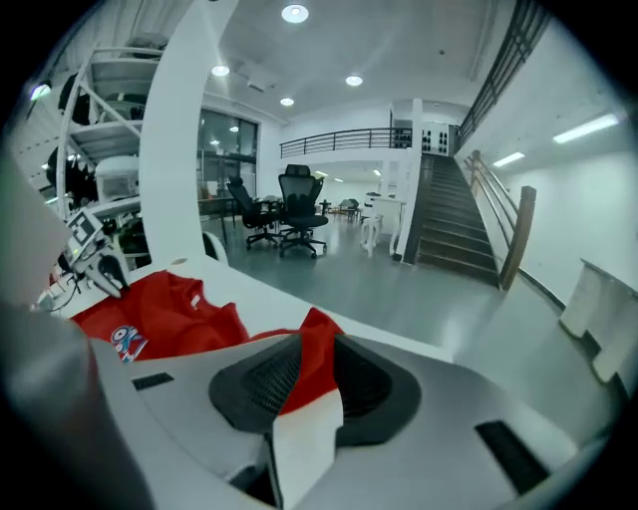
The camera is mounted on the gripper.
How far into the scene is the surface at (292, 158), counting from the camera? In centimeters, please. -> Along the camera's viewing axis, the surface at (292, 158) is 573.6 cm out.
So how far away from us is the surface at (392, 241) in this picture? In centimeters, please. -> The camera is separated from the surface at (392, 241) by 200.6 cm.
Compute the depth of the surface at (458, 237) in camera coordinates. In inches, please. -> The z-distance from the camera to the surface at (458, 237) is 68.6 in.
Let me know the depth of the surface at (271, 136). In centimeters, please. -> Measured from the camera, the surface at (271, 136) is 544.0 cm away.
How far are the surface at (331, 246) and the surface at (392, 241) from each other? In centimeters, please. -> The distance from the surface at (331, 246) to the surface at (392, 241) is 90.4 cm.
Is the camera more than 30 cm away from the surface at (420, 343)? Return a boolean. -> false
